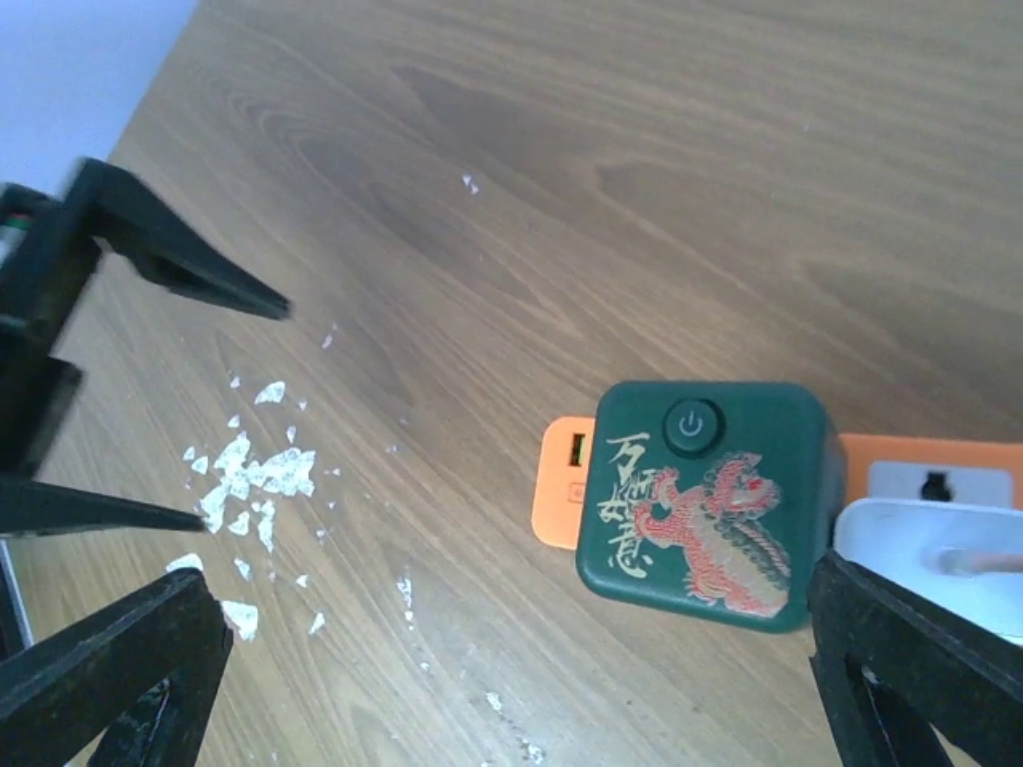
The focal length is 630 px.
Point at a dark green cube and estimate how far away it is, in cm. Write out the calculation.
Pixel: (715, 483)
Edge pixels: (698, 615), (729, 382)
Size in pixels = √((729 − 698)² + (615 − 382)²) = 235 px
True size ≈ 5.5 cm
Depth = focal length × true size / size in pixels = 630 × 5.5 / 235 = 14.7 cm
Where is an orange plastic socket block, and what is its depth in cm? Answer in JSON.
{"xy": [569, 435], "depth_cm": 23.6}
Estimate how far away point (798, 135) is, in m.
0.254
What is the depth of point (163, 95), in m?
0.582
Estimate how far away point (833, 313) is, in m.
0.229
